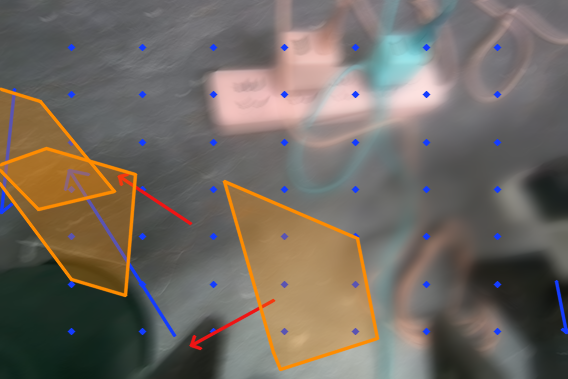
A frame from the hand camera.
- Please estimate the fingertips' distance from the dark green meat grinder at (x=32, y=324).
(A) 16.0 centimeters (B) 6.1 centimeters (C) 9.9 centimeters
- (C) 9.9 centimeters
